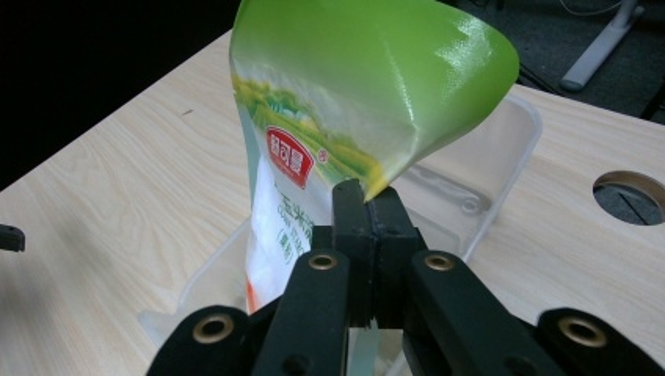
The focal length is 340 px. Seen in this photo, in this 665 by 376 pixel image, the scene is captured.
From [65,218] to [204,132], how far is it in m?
0.17

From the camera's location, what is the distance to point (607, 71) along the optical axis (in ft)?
3.79

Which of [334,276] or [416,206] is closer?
[334,276]

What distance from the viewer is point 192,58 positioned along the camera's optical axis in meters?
0.51

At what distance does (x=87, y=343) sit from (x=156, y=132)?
0.24 metres

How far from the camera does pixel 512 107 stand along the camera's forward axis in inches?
8.45

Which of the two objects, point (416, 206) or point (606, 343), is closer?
point (606, 343)

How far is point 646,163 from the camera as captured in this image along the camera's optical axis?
267 mm

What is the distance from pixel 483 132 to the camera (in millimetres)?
243

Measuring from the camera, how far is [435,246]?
0.855 feet

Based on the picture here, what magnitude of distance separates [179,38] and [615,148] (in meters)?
0.72

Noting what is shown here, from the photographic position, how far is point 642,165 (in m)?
0.27

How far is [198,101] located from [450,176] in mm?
328

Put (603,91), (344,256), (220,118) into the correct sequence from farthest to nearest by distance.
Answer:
(603,91) > (220,118) > (344,256)

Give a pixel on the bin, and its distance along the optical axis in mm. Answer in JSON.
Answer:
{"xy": [515, 141], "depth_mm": 223}

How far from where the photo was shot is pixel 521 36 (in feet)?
4.41

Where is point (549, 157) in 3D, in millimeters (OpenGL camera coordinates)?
(185, 26, -288)

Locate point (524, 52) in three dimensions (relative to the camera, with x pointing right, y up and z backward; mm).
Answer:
(736, 517, -1292)

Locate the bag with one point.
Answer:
[353, 94]
